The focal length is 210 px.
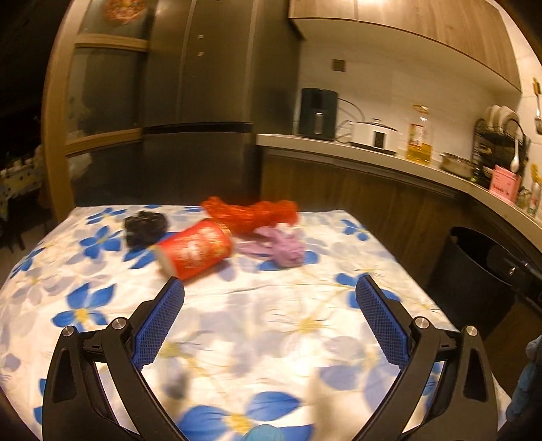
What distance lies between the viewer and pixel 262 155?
36.43 inches

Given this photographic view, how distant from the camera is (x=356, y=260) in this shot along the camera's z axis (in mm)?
343

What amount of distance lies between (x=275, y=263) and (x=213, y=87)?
0.799 m

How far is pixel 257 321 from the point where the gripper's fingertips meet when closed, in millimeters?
98

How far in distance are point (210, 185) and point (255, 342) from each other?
2.743ft

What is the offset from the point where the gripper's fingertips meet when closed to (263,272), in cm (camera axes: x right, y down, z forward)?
(-0.9, 3.3, 14.3)

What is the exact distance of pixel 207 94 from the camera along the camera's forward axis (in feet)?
2.461

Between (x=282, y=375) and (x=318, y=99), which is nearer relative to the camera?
(x=282, y=375)

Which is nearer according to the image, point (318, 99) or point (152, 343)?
point (152, 343)

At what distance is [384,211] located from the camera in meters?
0.804

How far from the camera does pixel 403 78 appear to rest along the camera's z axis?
913 millimetres

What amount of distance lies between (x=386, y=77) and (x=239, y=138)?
3.551ft

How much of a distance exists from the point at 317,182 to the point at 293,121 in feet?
2.135

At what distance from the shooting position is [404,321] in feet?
0.216

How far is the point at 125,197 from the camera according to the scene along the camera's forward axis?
1.128m

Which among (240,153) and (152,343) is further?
(240,153)

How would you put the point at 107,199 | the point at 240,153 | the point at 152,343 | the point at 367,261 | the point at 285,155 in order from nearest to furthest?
the point at 152,343, the point at 367,261, the point at 240,153, the point at 285,155, the point at 107,199

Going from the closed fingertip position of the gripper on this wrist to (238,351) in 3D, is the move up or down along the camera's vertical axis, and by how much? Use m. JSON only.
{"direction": "down", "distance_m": 0.084}

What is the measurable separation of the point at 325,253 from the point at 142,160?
1.197m

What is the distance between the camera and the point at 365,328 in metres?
0.194

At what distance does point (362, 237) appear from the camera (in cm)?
42.6

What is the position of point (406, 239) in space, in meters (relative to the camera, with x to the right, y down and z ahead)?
(0.619, 0.080, 0.804)

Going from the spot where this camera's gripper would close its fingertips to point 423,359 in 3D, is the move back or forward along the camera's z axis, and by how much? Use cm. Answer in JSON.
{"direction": "back", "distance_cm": 8.7}

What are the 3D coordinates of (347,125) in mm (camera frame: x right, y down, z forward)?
(463, -581, 1104)

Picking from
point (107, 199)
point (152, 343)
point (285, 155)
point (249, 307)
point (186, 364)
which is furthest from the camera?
point (107, 199)

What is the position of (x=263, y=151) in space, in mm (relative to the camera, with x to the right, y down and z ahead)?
(-28, -320, 910)

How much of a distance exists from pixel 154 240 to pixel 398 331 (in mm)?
340
